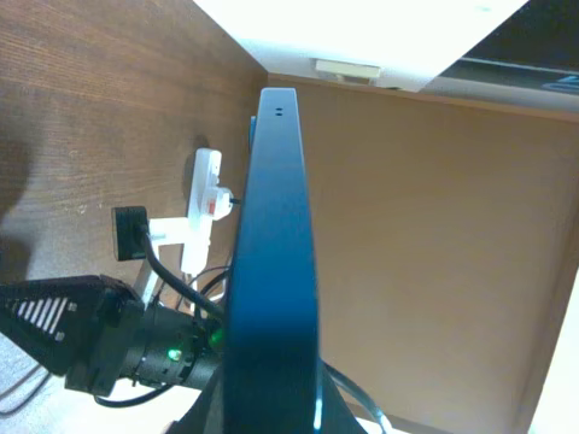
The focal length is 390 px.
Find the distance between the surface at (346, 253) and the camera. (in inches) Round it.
Close to 40 in.
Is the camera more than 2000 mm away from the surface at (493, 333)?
nope
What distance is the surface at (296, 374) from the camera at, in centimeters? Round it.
Maybe 6 cm.
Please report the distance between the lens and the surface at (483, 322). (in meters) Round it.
It's roughly 0.97 m from the lens.
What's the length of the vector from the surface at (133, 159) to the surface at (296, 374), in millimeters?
Looks like 423 mm.
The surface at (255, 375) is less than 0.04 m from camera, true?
nope
